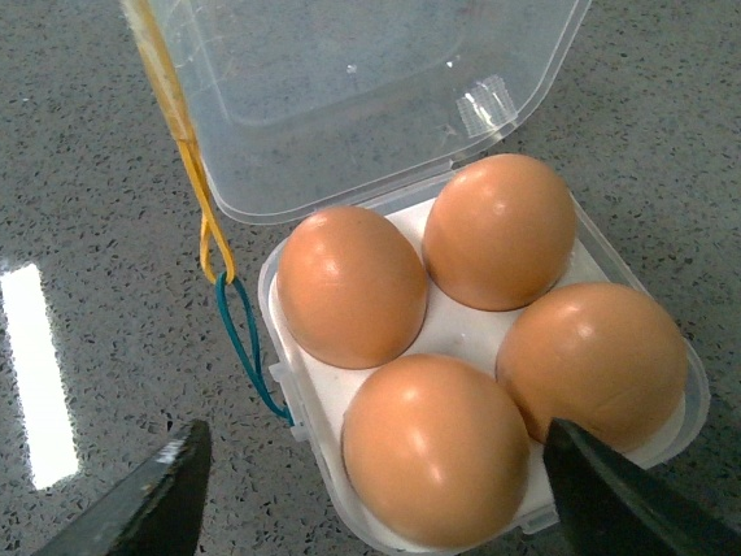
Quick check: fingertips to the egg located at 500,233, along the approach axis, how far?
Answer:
2.1 in
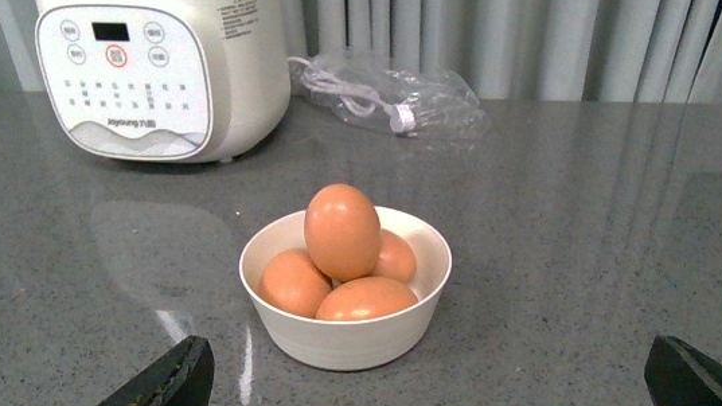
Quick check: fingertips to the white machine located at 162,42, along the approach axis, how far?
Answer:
14.7 in
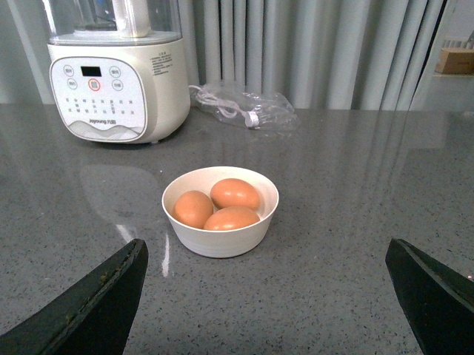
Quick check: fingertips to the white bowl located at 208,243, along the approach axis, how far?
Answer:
5.1 in
